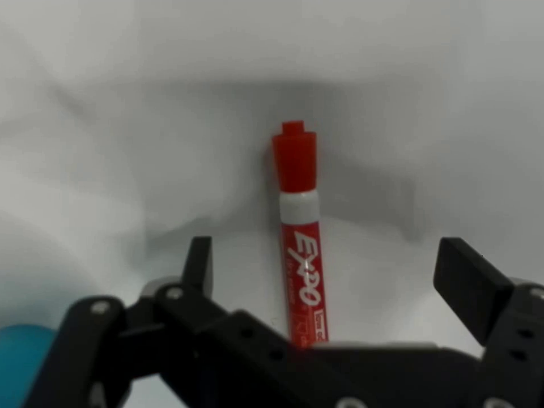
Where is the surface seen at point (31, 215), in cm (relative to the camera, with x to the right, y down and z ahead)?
(-10.9, 0.5, 18.2)

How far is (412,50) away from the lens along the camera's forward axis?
173 millimetres

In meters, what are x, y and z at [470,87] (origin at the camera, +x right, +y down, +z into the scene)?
(0.081, -0.048, 0.177)

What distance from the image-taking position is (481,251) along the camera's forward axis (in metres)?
0.19

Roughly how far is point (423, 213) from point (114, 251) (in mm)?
140

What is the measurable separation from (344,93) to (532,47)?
7.6 cm

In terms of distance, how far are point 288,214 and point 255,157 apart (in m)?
0.03

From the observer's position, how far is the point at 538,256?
0.637ft

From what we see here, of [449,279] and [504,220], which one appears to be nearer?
[449,279]

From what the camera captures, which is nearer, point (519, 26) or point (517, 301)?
point (517, 301)

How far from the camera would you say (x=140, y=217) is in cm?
18.4

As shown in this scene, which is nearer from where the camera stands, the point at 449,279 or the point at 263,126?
the point at 449,279

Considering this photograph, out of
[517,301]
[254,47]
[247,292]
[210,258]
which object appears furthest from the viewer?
[247,292]

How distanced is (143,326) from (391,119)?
0.13 metres

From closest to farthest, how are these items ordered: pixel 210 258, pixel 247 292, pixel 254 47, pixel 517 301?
pixel 517 301
pixel 210 258
pixel 254 47
pixel 247 292

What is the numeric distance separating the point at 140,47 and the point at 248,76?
46mm

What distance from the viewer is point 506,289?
0.421 ft

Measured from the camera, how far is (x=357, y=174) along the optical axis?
18.3 cm

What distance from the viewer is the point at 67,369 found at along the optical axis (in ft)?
0.28

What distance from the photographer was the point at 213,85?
6.81 inches

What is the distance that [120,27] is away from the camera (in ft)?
0.55

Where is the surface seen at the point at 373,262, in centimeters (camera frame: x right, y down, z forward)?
(4.6, 2.7, 19.2)

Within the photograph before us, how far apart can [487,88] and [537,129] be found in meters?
0.03
